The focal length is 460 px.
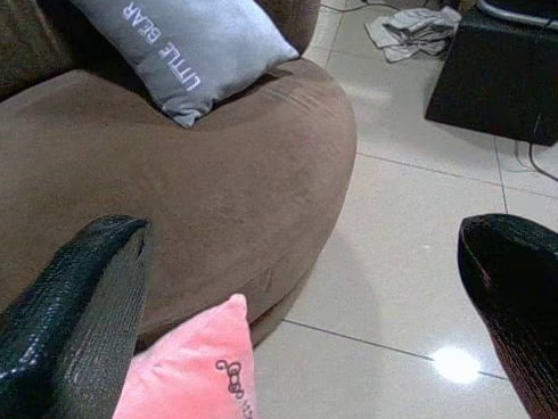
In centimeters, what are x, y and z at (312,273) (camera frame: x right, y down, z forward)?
(6.9, 13.5, 98.3)

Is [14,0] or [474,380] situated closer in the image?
[14,0]

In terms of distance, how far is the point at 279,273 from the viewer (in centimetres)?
63.8

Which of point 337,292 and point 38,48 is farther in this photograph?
point 337,292

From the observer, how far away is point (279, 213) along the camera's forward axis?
0.61m

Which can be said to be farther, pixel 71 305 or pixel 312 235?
pixel 312 235

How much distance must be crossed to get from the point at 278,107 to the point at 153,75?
196mm

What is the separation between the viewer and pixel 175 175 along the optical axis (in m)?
0.59

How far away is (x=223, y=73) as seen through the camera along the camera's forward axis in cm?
65.8

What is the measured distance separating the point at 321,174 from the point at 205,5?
0.959 ft

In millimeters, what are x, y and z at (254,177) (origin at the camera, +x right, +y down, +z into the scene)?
(-34, -44, 624)

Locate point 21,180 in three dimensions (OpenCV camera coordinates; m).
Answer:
(-0.329, -0.037, 0.584)

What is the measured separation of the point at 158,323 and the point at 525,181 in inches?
42.31

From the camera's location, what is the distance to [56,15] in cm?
71.9

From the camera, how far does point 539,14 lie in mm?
1157

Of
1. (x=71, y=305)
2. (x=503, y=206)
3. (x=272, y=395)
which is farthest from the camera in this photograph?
(x=503, y=206)

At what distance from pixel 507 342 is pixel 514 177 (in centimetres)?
129.2

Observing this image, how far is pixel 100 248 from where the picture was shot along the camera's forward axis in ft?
0.25

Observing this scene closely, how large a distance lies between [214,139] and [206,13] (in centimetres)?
17.9

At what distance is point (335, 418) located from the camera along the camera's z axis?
0.81 metres

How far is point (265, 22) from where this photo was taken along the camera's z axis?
709 mm

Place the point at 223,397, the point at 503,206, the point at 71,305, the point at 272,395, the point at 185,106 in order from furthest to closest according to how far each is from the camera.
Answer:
the point at 503,206, the point at 272,395, the point at 185,106, the point at 223,397, the point at 71,305

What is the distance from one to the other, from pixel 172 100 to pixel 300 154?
0.650ft
